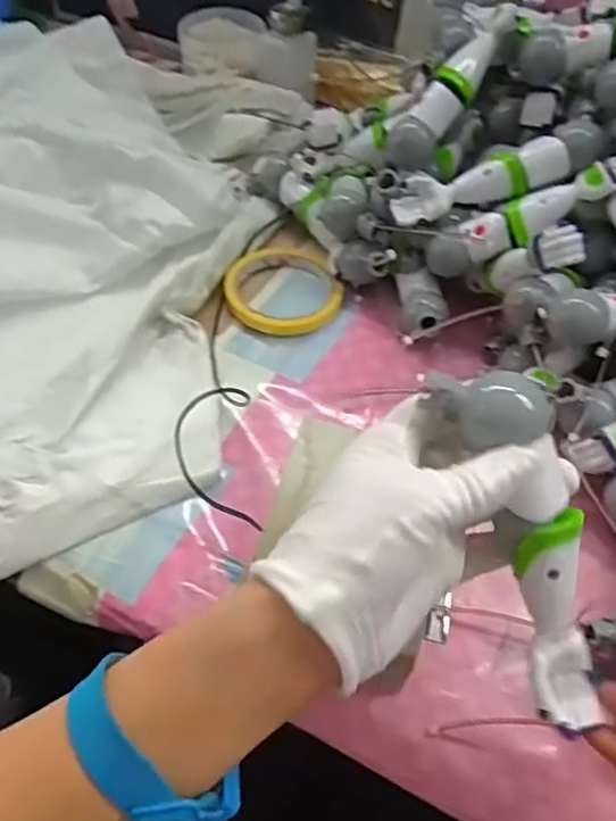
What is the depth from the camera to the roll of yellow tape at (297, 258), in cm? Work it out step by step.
Opposite edges: (222, 291), (344, 291)
Actual span parallel to the image plane ≈ 10.0 cm
Span in pixels = 344 - 222 = 122 px
Focal length ≈ 660 px
Depth = focal length · actual span / span in pixels = 660 · 10.0 / 122 = 54.1 cm
